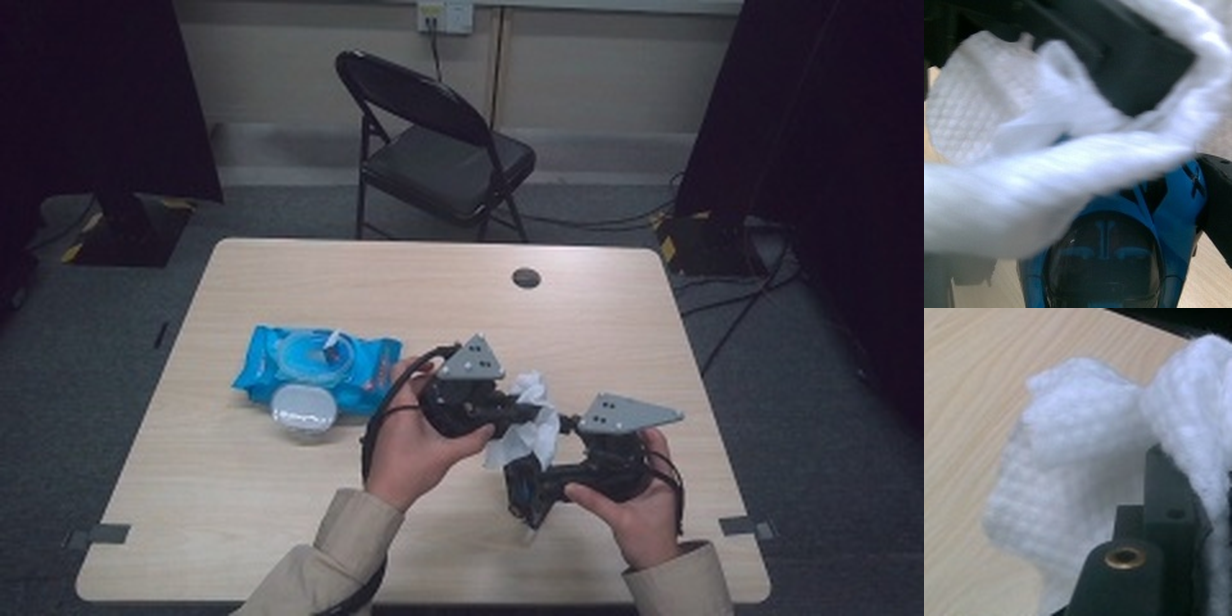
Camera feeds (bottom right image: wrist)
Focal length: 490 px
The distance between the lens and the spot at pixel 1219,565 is 8 centimetres.
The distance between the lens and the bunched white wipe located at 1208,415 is 9 centimetres.
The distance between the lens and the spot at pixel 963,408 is 36 centimetres.
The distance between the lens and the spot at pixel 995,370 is 38 centimetres.
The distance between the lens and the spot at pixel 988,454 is 33 centimetres.
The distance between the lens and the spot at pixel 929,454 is 33 centimetres.
